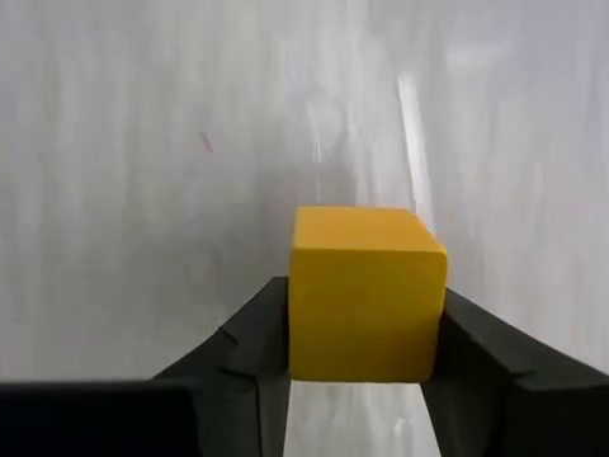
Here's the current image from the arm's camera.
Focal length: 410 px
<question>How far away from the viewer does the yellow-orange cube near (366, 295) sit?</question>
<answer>76 mm</answer>
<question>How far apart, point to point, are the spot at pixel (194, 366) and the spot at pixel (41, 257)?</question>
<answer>96 mm</answer>
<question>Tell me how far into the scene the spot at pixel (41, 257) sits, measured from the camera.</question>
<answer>129 mm</answer>
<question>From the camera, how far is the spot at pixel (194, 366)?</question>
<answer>62 mm</answer>
